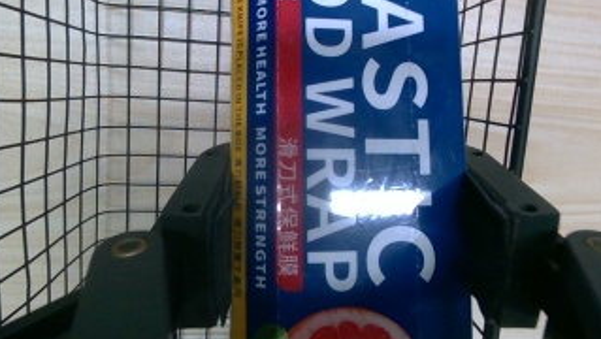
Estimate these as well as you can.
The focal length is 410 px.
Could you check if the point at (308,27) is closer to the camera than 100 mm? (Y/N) Y
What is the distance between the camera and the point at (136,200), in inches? about 7.4 in
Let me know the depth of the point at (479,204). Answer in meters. about 0.080 m
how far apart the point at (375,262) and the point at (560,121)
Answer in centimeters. about 17.2 cm
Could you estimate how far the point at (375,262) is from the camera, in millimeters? about 80 mm
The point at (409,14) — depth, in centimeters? about 8.3 cm
